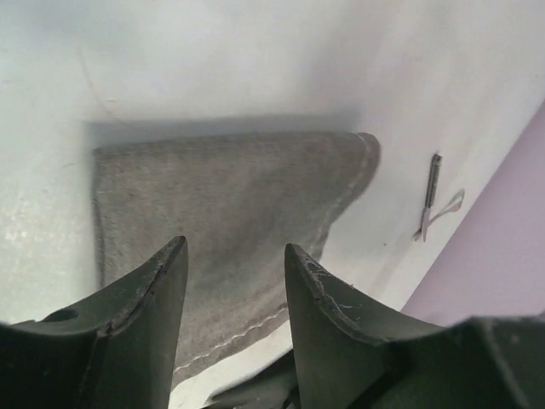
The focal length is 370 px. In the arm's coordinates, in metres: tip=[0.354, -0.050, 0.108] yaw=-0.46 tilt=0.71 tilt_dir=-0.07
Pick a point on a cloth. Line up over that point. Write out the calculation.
Cloth: pixel (249, 193)
Where the gripper would land: (136, 164)
Gap right in the image: about 0.081 m
Gap up in the image: about -0.053 m
Image right, in the arm's axes = (cos(yaw), sin(yaw)) = (cos(-0.46), sin(-0.46)) = (0.896, -0.444)
Image up, in the arm's axes = (-sin(yaw), cos(yaw)) = (0.444, 0.896)
Move = gap right * image right + gap up * image up = 0.081 * (0.896, -0.444) + (-0.053) * (0.444, 0.896) = (0.049, -0.083) m
Goal = tip + move = (0.354, -0.050) + (0.049, -0.083) = (0.403, -0.133) m
Distance to move = sqrt(0.049^2 + (-0.083)^2) = 0.096 m
Lined up already (within 0.02 m)? 0.096 >= 0.02, so no
